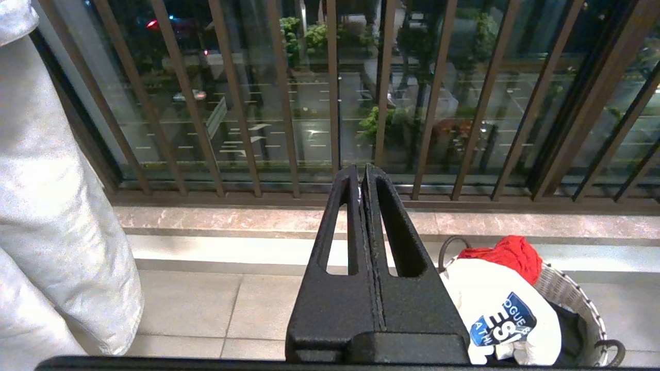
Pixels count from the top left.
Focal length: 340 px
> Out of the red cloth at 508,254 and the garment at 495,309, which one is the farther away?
red cloth
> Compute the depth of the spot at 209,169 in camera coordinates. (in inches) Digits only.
43.4
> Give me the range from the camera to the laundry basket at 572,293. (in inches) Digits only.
33.6
